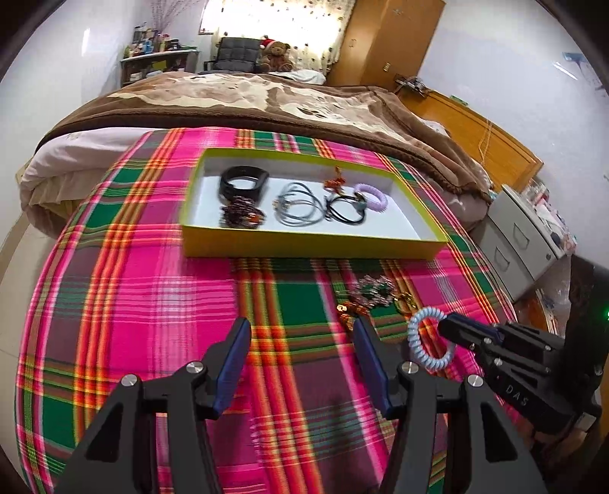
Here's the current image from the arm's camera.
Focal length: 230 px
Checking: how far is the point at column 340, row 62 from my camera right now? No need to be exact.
175 cm
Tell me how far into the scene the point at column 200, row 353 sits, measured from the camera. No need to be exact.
13 cm
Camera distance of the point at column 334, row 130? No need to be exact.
54 cm
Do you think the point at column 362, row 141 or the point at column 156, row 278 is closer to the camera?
The point at column 156, row 278
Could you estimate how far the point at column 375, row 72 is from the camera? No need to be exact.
145 cm
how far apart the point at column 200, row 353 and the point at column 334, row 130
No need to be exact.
59 cm
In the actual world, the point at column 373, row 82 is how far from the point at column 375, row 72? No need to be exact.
11 cm
